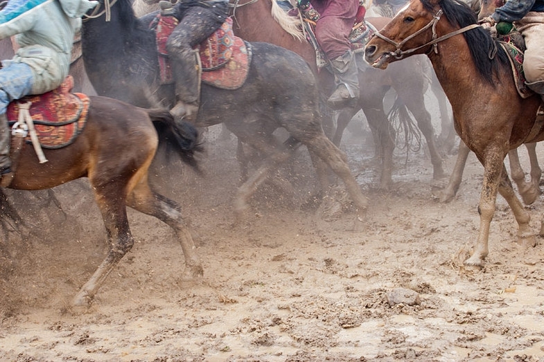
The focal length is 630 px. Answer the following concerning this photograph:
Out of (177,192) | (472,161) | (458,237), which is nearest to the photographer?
(458,237)

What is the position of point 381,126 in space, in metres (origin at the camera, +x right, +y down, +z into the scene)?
(1.51, -0.75, 8.66)

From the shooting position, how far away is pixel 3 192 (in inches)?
197

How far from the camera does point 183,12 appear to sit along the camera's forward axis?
6.33 m

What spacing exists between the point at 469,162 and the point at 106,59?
5.46 meters

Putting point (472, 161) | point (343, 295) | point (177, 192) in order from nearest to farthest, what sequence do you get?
point (343, 295) → point (177, 192) → point (472, 161)

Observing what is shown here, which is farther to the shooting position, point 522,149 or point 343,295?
point 522,149

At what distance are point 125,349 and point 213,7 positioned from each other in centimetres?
374

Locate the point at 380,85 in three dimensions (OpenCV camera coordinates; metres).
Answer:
(1.48, -1.30, 8.52)

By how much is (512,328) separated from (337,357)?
3.59 ft

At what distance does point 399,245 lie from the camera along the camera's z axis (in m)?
6.00

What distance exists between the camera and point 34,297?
4.79m

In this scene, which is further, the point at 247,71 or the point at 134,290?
the point at 247,71

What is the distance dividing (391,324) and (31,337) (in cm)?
229

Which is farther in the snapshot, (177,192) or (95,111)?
(177,192)

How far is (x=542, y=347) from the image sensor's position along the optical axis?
3400 mm

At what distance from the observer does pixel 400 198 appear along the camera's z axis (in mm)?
7668

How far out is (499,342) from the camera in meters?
3.54

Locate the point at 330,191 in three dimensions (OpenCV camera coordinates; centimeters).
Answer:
(70, 12, 747)

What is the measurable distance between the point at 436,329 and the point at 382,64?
2245mm

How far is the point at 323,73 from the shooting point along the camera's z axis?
786 cm

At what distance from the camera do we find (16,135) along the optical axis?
14.3ft

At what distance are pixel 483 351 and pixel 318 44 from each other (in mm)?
4928
